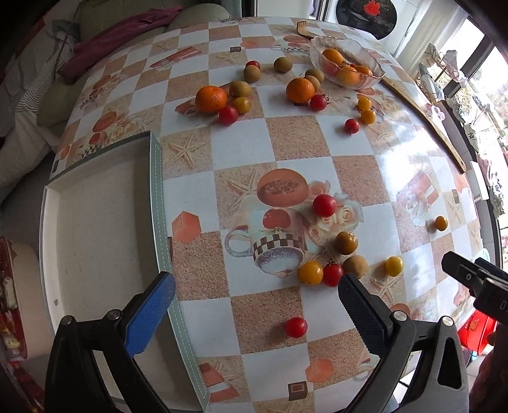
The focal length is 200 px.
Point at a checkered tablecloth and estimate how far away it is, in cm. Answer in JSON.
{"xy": [292, 140], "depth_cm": 20.9}
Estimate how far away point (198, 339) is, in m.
0.158
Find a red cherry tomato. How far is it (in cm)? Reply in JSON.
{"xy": [295, 327], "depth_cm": 15.0}
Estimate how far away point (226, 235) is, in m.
0.183
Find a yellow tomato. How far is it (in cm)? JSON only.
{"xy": [310, 272], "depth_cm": 16.1}
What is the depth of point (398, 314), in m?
0.060
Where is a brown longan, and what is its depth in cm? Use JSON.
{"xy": [355, 266], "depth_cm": 15.8}
